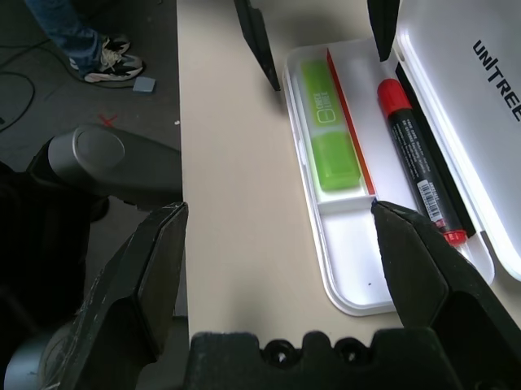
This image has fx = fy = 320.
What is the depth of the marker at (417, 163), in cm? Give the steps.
True size ≈ 1.6 cm
Edges: (405, 169), (431, 158)
Apparent size = sqrt((431 - 405)^2 + (169 - 158)^2) = 28 px
Depth = focal length * true size / apparent size = 320 * 1.6 / 28 = 18.3 cm
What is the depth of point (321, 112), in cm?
22.3
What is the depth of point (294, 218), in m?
0.201
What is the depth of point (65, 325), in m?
0.293
